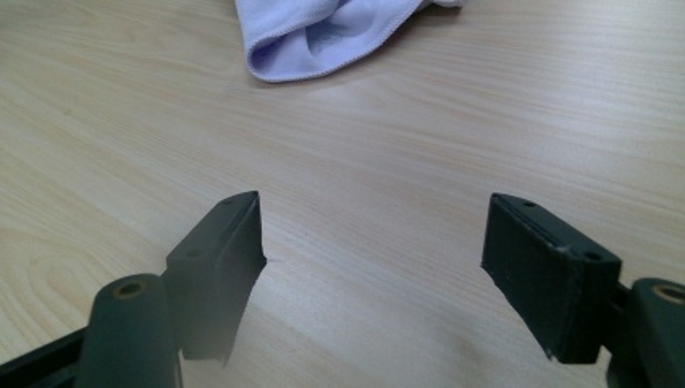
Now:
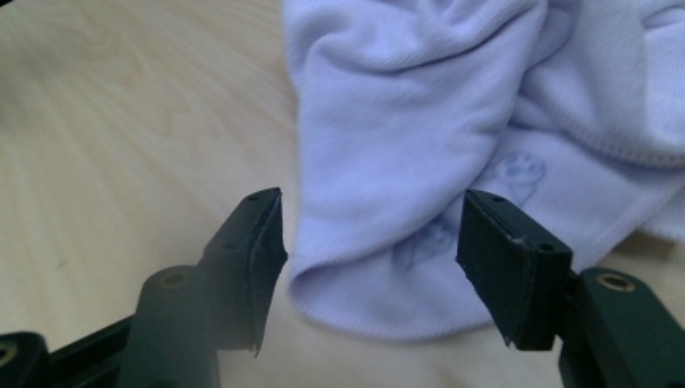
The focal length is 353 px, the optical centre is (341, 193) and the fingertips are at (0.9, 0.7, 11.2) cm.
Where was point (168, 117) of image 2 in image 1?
[129, 32]
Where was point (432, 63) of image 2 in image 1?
out of view
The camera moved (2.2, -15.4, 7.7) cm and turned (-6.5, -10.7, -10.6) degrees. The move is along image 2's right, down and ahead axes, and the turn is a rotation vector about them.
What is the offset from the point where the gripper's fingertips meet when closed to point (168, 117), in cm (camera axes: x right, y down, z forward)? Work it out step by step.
Match in image 1: (129, 32)
Lens distortion: small
Corrected for the turn = (129, 32) rotated by (6.5, 10.7, 10.6) degrees = (235, -34)
Parallax in y = -34 - 117 = -151 px
Pixels from centre = -34 - 193 = -227 px
Depth = (focal length * move down - pixels from centre * move ahead) / parallax = (353 * (-15.4) - (-227) * 7.7) / (-151) = (-5436.2 - (-1747.9)) / (-151) = -3688.3 / (-151) = 24.4 cm
Right of the camera = (x - centre x) * depth / focal length = (168 - 341) * 24.4 / 353 = -12.0 cm
Down from the camera = (y - centre y) * depth / focal length = (117 - 193) * 24.4 / 353 = -5.3 cm
From the fingertips = (right, down, depth) - fingertips = (-12.0, -5.3, 24.4) - (0.9, 0.7, 11.2) = (-12.9, -6.0, 13.2) cm
Would the fingertips close on that exact spot? no
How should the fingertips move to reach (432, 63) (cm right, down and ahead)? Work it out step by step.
Match in image 1: out of view, so can't triangulate
Depth by eye ≈ 16.3 cm
Right of the camera = (x - centre x) * depth / focal length = (432 - 341) * 16.3 / 353 = 4.2 cm
Down from the camera = (y - centre y) * depth / focal length = (63 - 193) * 16.3 / 353 = -6.0 cm
From the fingertips = (right, down, depth) - fingertips = (4.2, -6.0, 16.3) - (0.9, 0.7, 11.2) = (3.3, -6.7, 5.1) cm
Would the fingertips close on that exact spot? no
